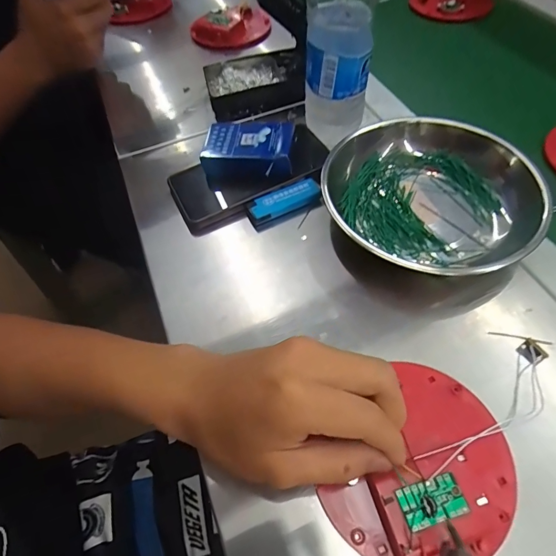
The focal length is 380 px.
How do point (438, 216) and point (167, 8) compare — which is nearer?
point (438, 216)

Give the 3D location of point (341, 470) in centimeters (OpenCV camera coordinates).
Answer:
(3.4, 10.3, 20.1)

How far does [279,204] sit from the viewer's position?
36.3cm

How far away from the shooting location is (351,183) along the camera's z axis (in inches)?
14.49

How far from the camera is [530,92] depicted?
1.738ft

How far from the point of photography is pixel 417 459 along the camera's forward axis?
8.96 inches

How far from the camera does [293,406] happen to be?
0.597 feet

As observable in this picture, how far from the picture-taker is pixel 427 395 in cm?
26.1

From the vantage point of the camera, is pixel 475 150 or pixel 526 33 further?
pixel 526 33

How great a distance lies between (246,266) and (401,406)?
183mm

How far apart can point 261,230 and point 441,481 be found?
0.250 meters

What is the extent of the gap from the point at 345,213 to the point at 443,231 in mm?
90

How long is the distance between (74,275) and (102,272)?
0.091m

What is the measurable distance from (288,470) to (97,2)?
0.602 meters

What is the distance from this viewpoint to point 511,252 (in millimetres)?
294

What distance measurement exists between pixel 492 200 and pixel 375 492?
286mm

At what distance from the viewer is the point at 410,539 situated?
0.204 metres

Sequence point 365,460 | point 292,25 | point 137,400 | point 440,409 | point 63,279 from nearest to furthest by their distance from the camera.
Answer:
1. point 365,460
2. point 137,400
3. point 440,409
4. point 292,25
5. point 63,279

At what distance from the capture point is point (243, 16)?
0.591 m

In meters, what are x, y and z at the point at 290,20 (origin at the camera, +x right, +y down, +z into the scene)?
(0.014, -0.300, 0.440)

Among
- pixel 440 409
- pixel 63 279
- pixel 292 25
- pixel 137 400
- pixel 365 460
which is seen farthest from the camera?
pixel 63 279

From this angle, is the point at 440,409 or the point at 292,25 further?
the point at 292,25

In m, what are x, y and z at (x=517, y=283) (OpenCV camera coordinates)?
(0.191, 0.004, 0.300)
